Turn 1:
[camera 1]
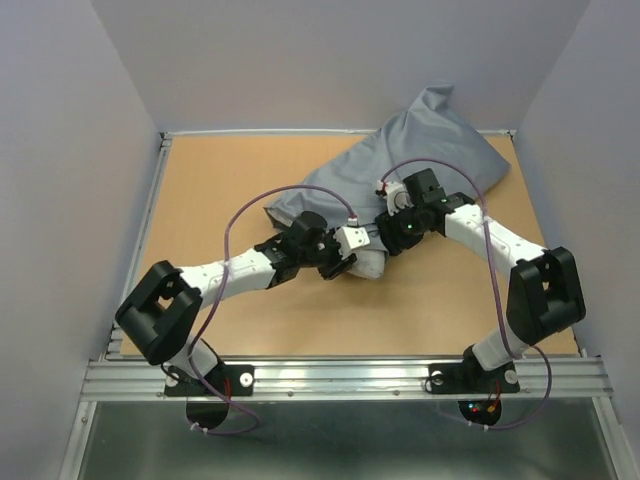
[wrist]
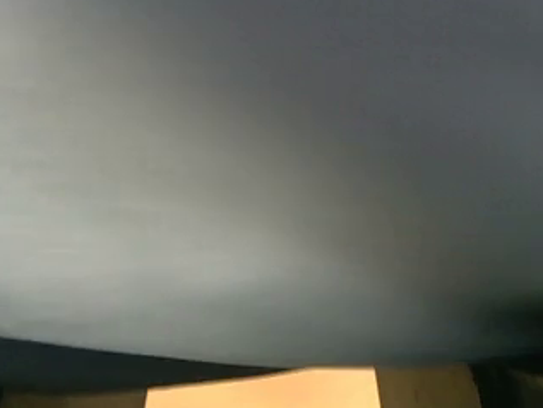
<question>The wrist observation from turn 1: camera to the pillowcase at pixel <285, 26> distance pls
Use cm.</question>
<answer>2.1 centimetres.</answer>
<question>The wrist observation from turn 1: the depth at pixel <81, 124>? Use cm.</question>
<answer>2.4 centimetres.</answer>
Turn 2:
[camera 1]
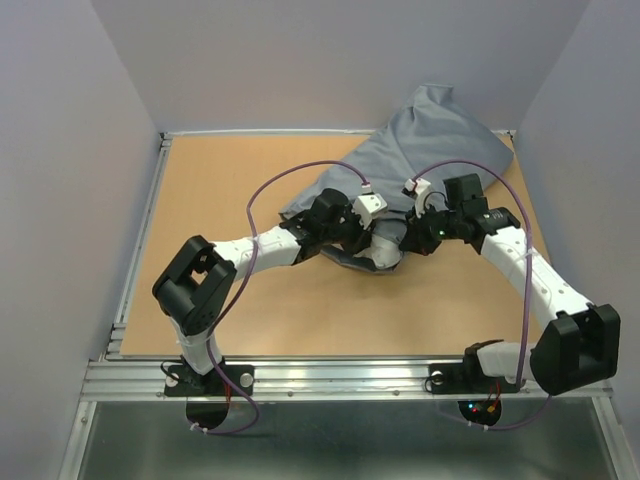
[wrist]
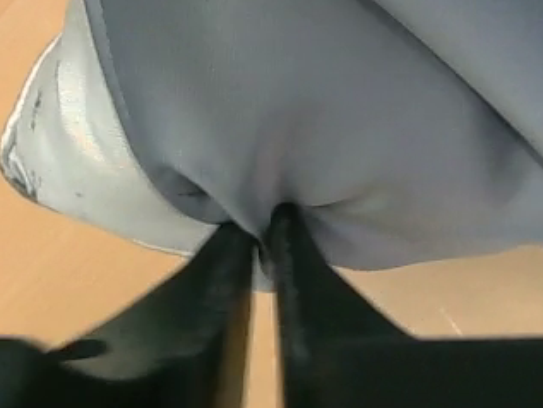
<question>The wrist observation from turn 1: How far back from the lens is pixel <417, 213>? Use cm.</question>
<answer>2.8 centimetres.</answer>
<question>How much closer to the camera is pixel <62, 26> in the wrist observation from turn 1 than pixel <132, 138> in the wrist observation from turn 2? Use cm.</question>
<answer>10.3 centimetres.</answer>
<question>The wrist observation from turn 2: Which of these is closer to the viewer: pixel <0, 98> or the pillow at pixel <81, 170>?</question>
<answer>The pillow at pixel <81, 170>.</answer>
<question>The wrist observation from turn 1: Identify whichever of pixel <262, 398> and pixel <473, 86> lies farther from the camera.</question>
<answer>Pixel <262, 398>.</answer>
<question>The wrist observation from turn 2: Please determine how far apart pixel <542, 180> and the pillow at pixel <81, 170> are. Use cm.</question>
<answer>9.6 centimetres.</answer>
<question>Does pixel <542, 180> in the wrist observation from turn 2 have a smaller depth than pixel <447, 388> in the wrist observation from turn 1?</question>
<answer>No.</answer>
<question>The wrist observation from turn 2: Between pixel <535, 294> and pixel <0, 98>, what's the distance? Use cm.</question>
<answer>25.9 centimetres.</answer>
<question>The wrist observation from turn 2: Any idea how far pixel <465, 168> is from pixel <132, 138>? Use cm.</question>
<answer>6.2 centimetres.</answer>
